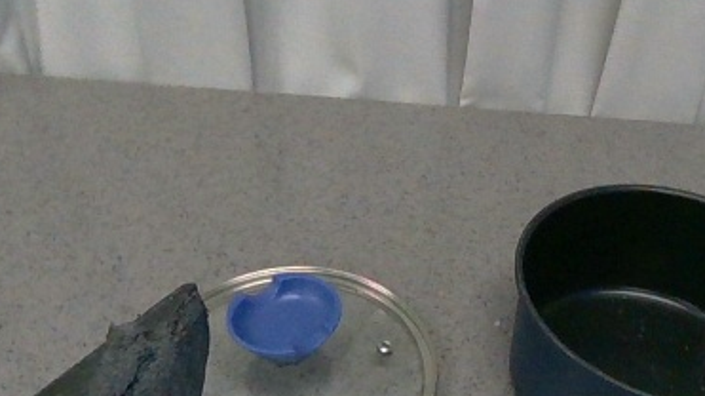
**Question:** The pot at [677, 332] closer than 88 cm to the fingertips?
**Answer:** yes

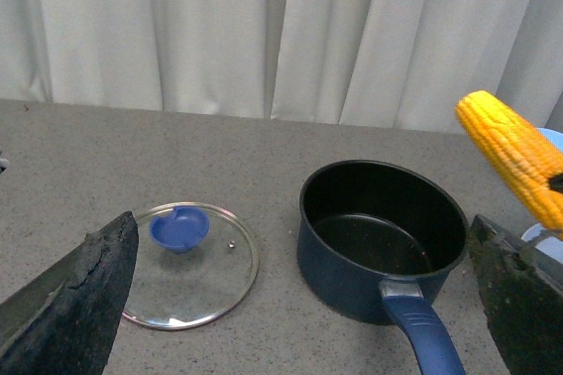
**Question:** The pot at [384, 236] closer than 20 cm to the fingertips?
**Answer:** no

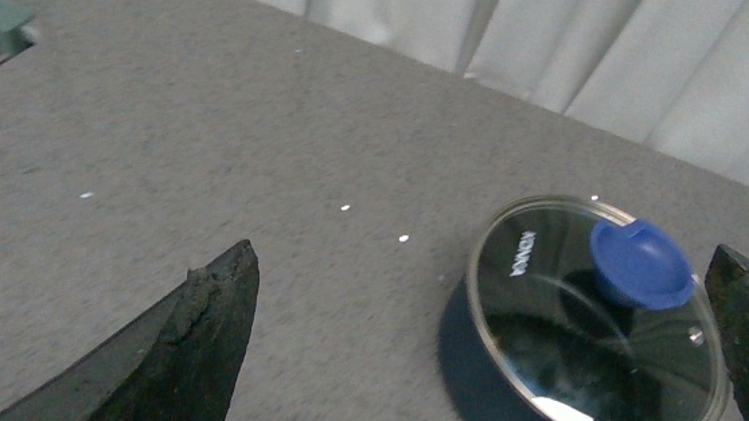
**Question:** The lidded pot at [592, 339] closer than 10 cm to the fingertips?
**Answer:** no

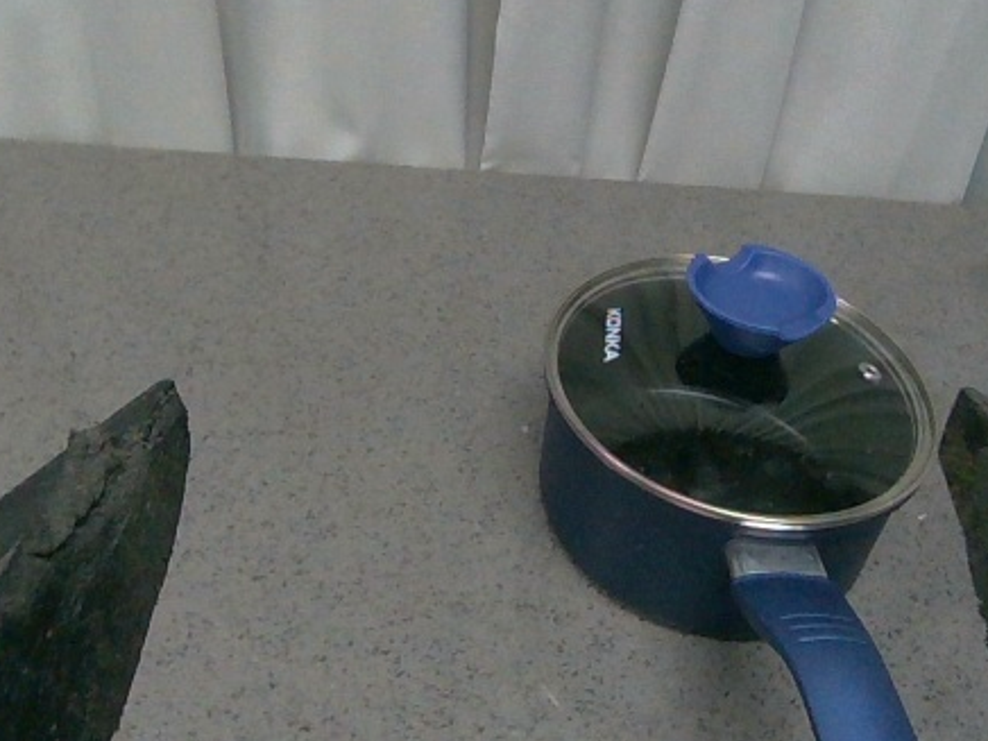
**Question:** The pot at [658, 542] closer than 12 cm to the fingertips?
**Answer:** no

